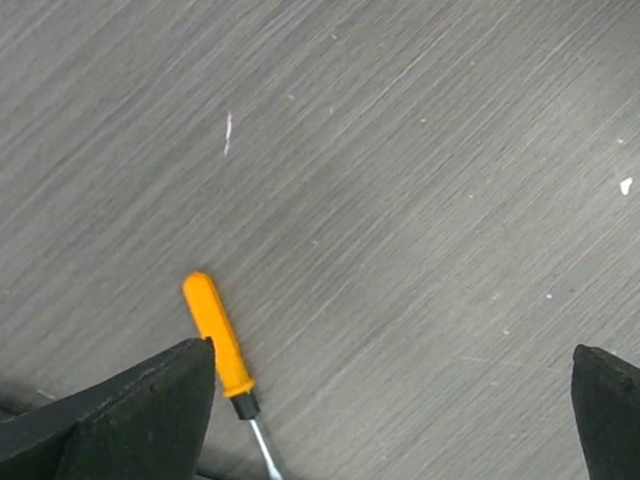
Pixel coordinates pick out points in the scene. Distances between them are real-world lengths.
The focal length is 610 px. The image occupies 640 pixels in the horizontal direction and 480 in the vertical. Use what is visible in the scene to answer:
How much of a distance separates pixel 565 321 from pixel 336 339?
142 mm

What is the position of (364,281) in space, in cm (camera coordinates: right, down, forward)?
(2.8, 2.5, 36.4)

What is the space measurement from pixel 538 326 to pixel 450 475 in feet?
0.355

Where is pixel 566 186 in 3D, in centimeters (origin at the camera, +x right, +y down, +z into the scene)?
(15.1, -3.3, 35.6)

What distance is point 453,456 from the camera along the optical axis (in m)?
0.363

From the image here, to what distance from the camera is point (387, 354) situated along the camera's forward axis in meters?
0.364

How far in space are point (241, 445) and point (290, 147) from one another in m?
0.182

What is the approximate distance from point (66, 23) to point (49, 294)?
15.5 cm

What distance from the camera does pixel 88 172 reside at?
0.372 m

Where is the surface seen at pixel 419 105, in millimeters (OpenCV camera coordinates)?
(60, -79, 360)

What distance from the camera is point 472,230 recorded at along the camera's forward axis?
1.179 ft

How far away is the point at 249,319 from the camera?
1.208ft

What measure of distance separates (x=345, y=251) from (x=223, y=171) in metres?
0.085

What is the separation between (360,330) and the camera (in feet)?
1.196

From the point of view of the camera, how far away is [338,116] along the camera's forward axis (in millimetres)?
362

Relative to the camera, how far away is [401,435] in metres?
0.364

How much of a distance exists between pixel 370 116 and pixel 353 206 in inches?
2.11

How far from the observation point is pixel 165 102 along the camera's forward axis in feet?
1.208
